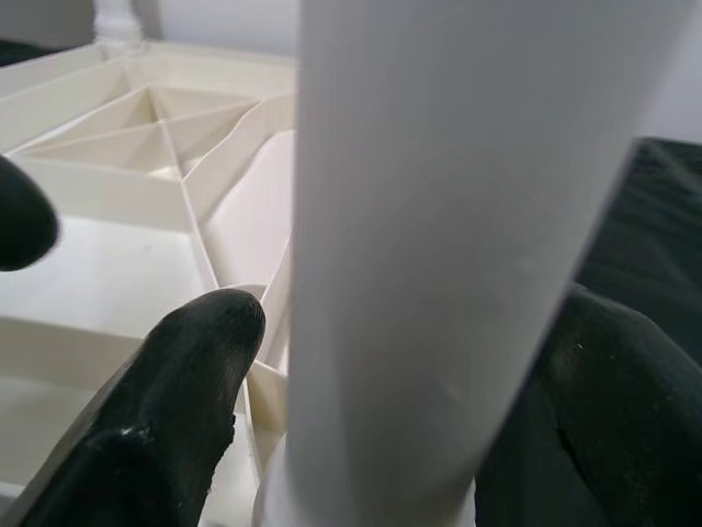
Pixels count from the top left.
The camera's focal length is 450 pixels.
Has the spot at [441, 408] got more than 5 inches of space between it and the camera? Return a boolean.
False
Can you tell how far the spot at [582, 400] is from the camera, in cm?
7.3 centimeters.
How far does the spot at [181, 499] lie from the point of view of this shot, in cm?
6.3 centimeters.
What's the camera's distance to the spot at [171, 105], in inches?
15.0 inches.
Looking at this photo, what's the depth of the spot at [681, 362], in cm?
6.4 centimeters.
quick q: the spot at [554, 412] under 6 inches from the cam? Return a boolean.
True
